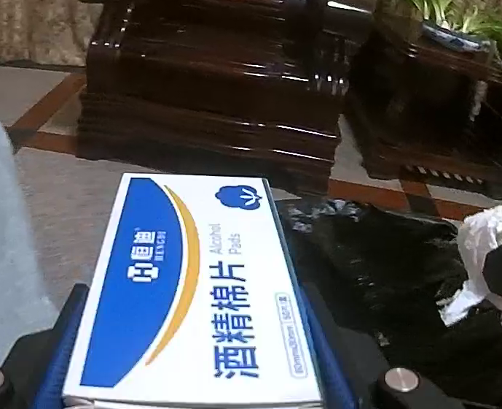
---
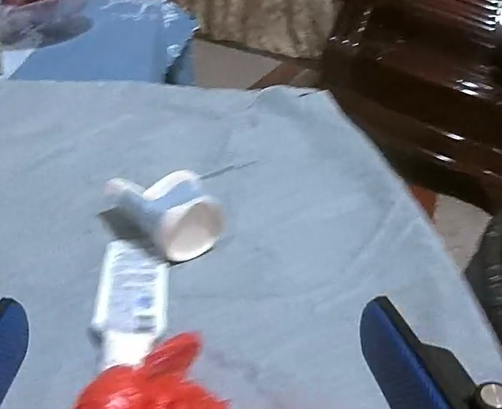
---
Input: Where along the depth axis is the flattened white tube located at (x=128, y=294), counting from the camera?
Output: 0.30 m
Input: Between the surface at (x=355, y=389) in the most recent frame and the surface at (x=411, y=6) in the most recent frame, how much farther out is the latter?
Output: 1.35 m
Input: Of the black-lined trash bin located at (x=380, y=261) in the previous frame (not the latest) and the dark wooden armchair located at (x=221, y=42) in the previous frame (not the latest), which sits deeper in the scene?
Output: the dark wooden armchair
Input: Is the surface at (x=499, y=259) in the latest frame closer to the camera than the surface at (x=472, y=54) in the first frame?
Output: yes
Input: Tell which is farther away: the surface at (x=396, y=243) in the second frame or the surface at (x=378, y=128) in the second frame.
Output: the surface at (x=378, y=128) in the second frame
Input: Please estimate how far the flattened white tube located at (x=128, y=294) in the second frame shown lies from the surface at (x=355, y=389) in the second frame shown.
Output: 0.17 m
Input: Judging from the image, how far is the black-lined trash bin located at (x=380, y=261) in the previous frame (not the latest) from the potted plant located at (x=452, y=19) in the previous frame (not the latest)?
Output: 1.34 m
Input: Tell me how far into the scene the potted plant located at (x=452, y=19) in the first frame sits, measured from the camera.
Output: 1.39 m
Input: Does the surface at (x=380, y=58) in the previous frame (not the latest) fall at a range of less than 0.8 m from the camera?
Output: no
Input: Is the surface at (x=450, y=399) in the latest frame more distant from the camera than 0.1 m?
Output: no
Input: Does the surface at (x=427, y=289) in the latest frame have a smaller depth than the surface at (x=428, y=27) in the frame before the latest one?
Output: yes
